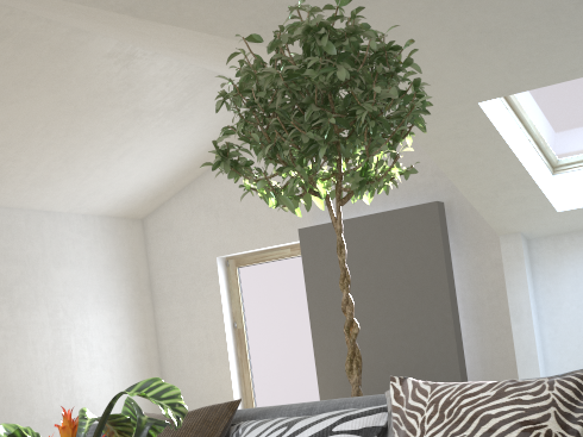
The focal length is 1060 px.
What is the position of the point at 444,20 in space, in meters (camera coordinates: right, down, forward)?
(0.97, -1.24, 6.83)

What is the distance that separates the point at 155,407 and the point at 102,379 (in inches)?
37.8

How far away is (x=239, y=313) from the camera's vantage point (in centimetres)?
1224

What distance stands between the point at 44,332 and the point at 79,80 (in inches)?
117

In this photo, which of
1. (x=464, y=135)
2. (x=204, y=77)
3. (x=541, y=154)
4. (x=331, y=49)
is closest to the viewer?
(x=331, y=49)

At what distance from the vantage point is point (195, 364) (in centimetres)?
1228

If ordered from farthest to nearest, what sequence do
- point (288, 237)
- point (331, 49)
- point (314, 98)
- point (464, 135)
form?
point (288, 237) > point (464, 135) > point (314, 98) > point (331, 49)

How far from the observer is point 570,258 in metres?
9.35

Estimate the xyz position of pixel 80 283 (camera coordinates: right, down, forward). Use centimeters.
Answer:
(-232, 72, 1158)

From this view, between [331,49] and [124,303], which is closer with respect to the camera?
[331,49]

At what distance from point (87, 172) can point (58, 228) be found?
0.86 m

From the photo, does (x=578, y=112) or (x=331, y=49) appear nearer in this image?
(x=331, y=49)

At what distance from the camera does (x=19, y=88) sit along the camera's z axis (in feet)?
29.5

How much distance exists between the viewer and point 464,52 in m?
7.12

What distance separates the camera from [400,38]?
7.02m

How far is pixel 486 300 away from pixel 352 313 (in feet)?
23.7

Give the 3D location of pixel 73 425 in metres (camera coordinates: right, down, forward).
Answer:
(-0.31, 0.30, 1.49)

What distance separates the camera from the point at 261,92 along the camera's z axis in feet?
11.6

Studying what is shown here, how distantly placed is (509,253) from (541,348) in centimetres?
90

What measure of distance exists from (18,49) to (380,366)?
187 inches

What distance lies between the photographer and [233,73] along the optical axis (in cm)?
1003

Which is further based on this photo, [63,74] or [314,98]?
[63,74]

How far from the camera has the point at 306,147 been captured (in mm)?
3416
